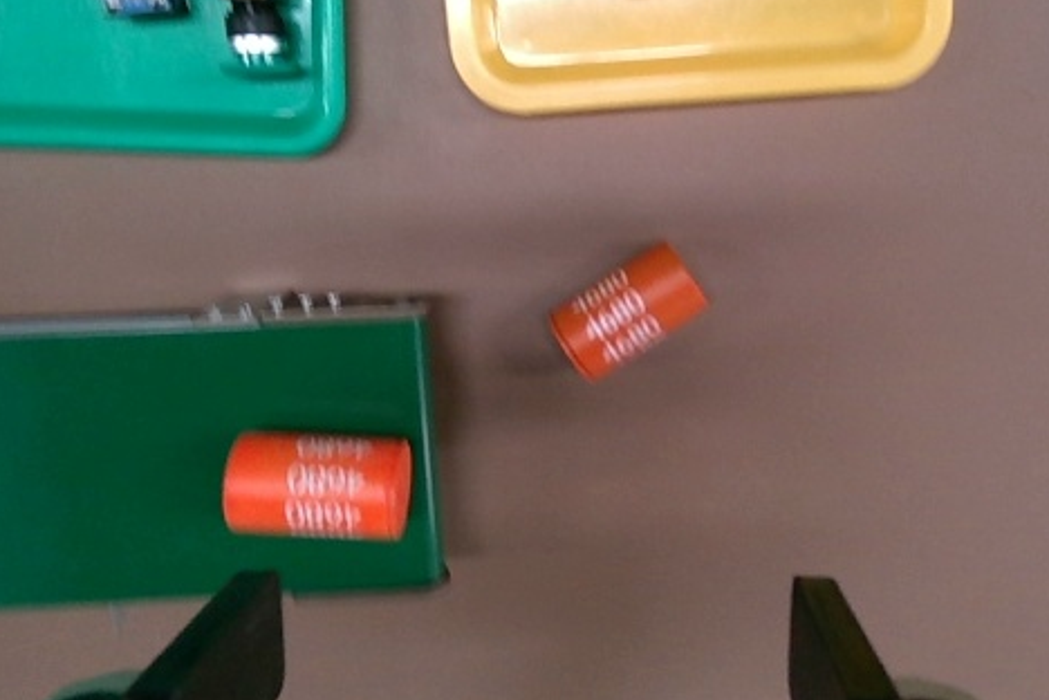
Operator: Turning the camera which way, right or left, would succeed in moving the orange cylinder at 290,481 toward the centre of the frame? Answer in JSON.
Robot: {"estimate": "left"}
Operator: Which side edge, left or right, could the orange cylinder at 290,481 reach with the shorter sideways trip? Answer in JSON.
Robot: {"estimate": "left"}
